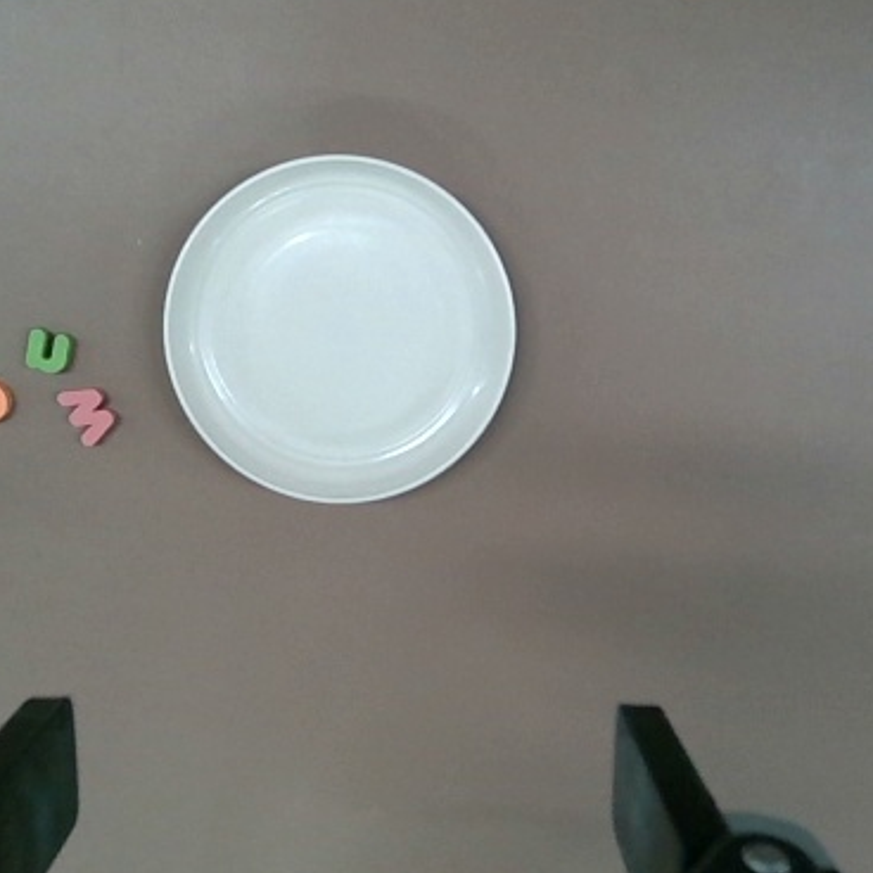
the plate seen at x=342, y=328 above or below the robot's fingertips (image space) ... Above
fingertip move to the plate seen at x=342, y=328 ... Left 2.7cm, up 5.2cm, forward 38.2cm
